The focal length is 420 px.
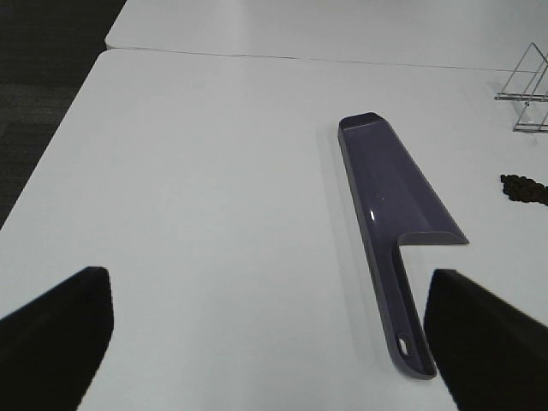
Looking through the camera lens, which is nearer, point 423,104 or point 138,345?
point 138,345

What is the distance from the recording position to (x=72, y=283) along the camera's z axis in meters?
0.103

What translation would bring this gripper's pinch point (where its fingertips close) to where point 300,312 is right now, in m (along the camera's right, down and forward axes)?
(0.027, 0.085, 0.273)

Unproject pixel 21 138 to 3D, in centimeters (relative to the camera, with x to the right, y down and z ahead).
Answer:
(-89.9, -17.5, 153.2)

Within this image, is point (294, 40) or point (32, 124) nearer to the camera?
point (294, 40)

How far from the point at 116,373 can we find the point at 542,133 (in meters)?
0.594

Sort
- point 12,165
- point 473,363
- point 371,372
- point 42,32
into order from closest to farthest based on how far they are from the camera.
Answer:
point 473,363 < point 371,372 < point 12,165 < point 42,32

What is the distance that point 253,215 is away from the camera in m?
0.467

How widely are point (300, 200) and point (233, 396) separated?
0.217m

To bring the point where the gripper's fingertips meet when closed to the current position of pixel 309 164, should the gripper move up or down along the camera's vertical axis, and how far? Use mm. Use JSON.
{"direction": "up", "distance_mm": 59}

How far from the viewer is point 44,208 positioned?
46.0 centimetres

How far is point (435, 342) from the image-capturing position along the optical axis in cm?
11.6

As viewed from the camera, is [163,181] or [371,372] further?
[163,181]

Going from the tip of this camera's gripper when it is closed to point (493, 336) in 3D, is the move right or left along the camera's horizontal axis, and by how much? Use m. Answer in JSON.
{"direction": "right", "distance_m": 0.047}

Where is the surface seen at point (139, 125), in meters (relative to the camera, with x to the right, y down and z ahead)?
(-0.176, -0.081, 0.559)

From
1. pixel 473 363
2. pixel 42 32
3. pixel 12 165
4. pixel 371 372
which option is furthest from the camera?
pixel 42 32

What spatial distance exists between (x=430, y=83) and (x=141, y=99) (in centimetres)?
43.1

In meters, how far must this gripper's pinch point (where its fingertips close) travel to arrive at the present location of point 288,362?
0.270

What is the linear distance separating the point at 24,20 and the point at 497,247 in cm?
236.4

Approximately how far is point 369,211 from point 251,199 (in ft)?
0.439

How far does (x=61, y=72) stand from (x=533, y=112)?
1800 millimetres

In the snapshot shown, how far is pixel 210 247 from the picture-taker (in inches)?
17.20

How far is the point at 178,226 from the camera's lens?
1.484 ft

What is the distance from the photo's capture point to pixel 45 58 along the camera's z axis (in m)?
1.886

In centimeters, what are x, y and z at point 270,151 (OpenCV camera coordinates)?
(-0.3, -4.5, 53.7)

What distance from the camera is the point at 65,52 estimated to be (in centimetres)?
192.5

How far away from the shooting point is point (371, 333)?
1.259 feet
